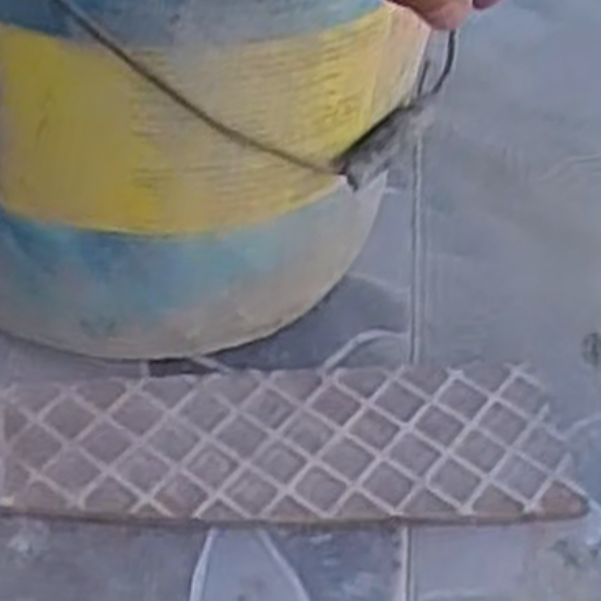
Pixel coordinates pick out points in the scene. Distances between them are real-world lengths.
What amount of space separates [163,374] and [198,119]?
156mm

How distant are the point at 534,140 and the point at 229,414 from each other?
12.36 inches

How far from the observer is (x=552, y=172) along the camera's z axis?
32.04 inches

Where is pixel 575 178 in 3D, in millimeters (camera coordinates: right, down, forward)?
(166, -74, 813)

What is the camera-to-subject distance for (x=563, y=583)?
592 mm

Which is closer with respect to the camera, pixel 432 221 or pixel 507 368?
pixel 507 368

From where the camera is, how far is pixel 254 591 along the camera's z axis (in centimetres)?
56.8

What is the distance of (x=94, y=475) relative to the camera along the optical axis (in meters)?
0.59

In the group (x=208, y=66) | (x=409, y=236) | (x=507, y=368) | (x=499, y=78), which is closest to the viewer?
(x=208, y=66)

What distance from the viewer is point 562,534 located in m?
0.61

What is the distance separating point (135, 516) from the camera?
0.58m

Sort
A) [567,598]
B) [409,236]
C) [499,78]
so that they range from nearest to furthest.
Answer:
1. [567,598]
2. [409,236]
3. [499,78]

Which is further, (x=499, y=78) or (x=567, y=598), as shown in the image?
(x=499, y=78)

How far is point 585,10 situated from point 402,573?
0.54 metres

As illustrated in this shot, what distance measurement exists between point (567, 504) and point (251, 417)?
0.499 feet

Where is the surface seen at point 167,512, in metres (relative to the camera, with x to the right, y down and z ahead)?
(-0.060, 0.095, 0.586)

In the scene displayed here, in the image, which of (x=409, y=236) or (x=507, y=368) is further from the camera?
(x=409, y=236)

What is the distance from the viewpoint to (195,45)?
0.51 metres

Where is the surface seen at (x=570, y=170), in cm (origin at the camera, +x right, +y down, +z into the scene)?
(16.4, -7.9, 81.9)

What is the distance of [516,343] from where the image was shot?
0.69m

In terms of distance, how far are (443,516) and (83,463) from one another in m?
0.17

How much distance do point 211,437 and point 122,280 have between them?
8.4cm

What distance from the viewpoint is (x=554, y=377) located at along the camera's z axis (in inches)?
26.72
